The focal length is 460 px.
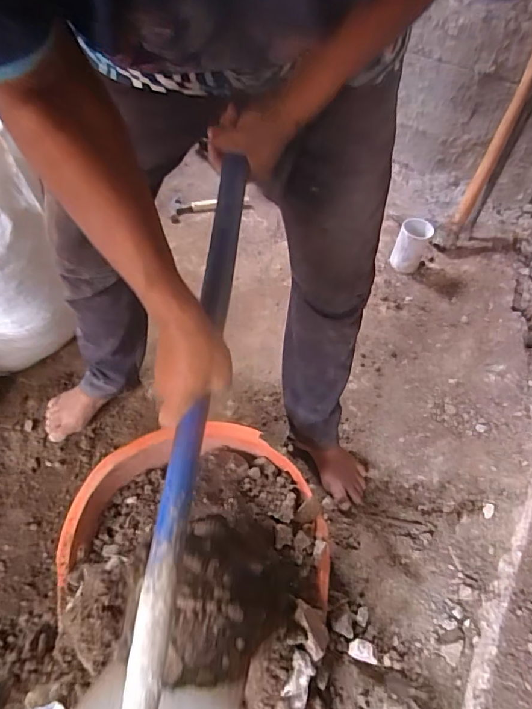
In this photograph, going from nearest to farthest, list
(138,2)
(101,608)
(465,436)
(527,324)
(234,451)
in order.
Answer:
(138,2)
(101,608)
(234,451)
(465,436)
(527,324)

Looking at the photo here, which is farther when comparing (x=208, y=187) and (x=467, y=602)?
(x=208, y=187)

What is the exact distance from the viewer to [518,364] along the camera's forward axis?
1.12m

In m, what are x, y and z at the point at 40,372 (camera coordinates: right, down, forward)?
(-0.522, 0.043, 1.079)

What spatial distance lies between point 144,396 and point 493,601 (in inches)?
30.62

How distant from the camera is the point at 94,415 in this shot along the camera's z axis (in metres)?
1.01

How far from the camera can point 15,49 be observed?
0.29m

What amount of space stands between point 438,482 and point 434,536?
11.4cm

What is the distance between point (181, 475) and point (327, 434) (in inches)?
19.76

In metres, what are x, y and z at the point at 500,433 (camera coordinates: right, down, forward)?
(0.515, 0.174, 1.009)

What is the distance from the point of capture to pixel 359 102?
0.56 metres

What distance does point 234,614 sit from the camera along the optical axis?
615 millimetres

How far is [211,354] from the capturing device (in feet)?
1.54

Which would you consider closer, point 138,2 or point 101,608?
point 138,2

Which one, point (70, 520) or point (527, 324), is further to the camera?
point (527, 324)

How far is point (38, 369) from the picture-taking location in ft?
3.55

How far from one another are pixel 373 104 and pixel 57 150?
0.38m

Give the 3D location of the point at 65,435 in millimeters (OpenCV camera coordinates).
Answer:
(-424, 172, 983)

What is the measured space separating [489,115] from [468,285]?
1.691 feet

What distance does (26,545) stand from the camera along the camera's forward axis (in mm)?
849

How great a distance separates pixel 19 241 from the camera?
0.86 metres

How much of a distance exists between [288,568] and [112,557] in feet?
0.92

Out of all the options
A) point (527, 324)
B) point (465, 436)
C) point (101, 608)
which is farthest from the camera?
point (527, 324)
